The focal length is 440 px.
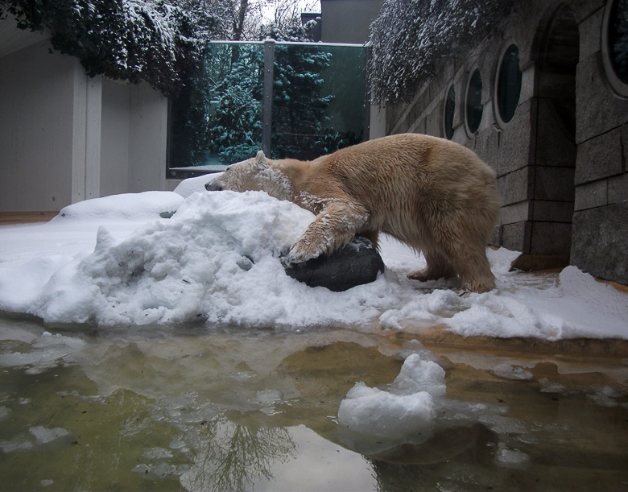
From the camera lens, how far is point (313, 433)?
52.9 inches

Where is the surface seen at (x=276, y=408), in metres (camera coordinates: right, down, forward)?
(-0.13, 0.56, 1.51)

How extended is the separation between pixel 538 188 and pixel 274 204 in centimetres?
272

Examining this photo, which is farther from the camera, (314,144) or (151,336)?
(314,144)

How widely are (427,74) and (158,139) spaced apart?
19.6 feet

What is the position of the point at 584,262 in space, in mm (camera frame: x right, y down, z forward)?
(2126, 127, 3439)

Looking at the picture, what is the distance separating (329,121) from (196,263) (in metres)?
6.90

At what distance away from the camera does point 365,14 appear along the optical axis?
478 inches

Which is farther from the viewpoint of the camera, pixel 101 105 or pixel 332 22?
pixel 332 22

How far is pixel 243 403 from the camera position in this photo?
5.01ft

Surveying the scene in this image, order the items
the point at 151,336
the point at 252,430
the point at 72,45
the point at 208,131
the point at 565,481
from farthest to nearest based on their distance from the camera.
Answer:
the point at 208,131, the point at 72,45, the point at 151,336, the point at 252,430, the point at 565,481

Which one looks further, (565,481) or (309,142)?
(309,142)

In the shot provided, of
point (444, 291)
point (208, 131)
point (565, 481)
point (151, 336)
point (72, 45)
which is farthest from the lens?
point (208, 131)

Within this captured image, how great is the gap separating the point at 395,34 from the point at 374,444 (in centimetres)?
701

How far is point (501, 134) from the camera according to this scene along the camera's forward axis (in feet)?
15.8

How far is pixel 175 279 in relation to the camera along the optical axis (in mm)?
2736

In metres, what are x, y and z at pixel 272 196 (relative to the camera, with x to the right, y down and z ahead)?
(-0.35, -0.42, 3.71)

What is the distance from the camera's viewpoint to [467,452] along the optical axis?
124 centimetres

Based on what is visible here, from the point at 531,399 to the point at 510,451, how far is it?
1.49 ft

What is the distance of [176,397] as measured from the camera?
1561 mm

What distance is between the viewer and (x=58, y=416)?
4.51ft

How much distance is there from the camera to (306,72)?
920 cm

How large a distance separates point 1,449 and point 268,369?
3.12ft
